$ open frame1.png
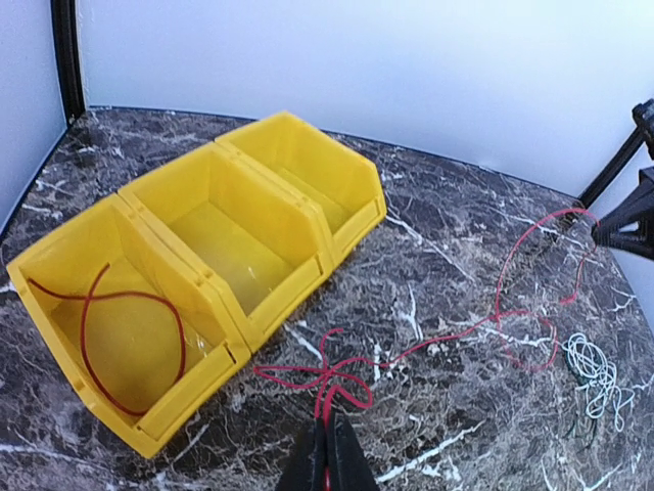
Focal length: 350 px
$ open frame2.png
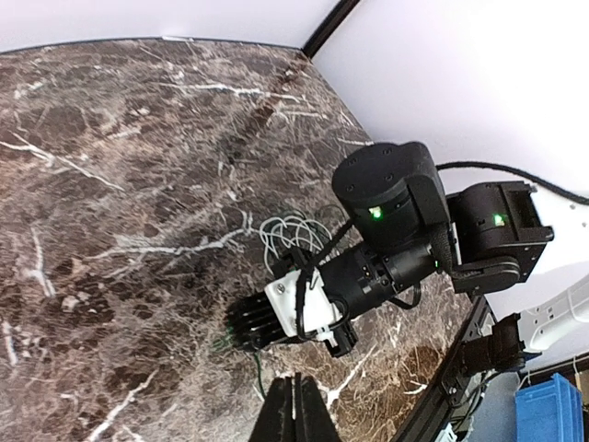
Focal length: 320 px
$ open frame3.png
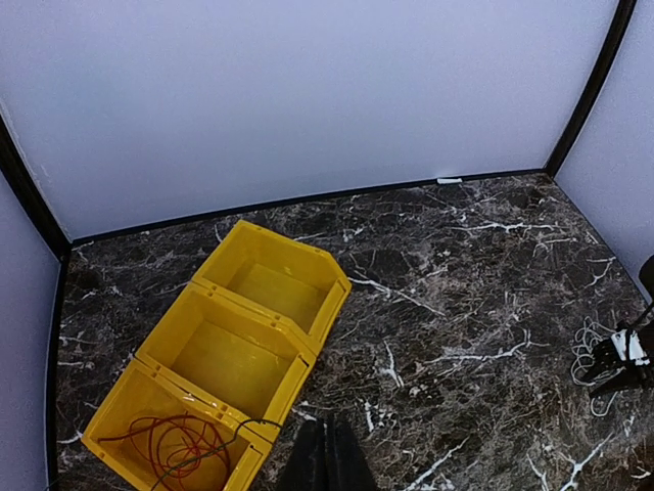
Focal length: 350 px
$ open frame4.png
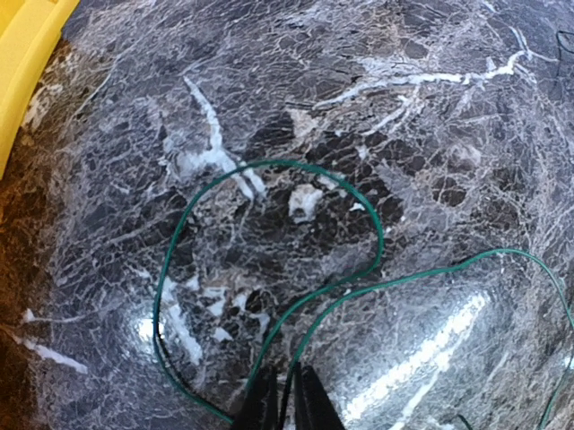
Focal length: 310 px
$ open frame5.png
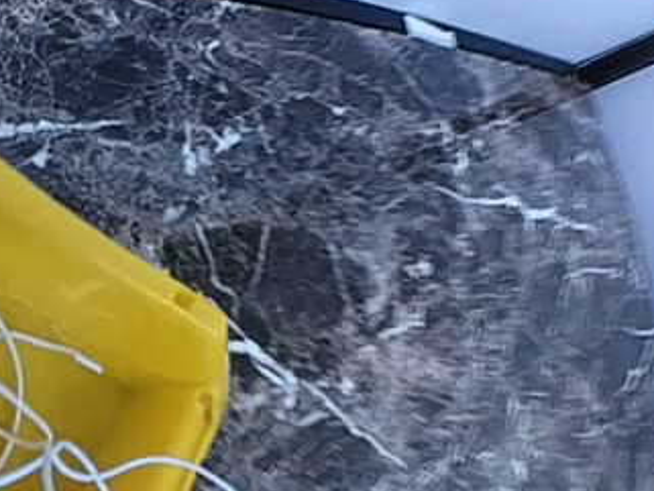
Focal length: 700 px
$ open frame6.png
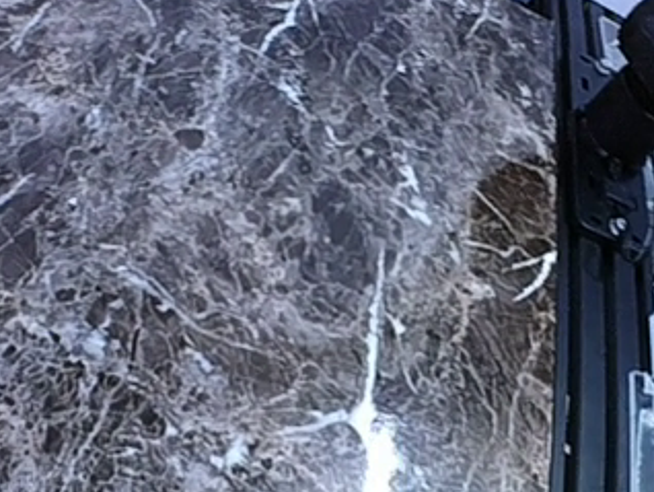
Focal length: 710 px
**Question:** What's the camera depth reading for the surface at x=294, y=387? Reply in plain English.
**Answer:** The camera is separated from the surface at x=294, y=387 by 0.335 metres.

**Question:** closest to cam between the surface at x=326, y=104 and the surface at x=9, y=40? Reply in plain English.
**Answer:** When the surface at x=326, y=104 and the surface at x=9, y=40 are compared by distance to the camera, the closer is the surface at x=9, y=40.

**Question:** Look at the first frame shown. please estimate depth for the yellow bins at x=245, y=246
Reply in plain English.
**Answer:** The range from the camera to the yellow bins at x=245, y=246 is 0.370 metres.

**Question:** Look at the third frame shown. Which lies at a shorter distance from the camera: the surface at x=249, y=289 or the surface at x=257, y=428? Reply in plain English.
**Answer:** Measured from the camera, the closer of the surface at x=249, y=289 and the surface at x=257, y=428 is the surface at x=257, y=428.

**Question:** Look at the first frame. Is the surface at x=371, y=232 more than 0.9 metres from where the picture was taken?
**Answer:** no

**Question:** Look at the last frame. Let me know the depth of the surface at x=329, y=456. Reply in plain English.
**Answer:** The surface at x=329, y=456 sits 0.323 metres from the camera.

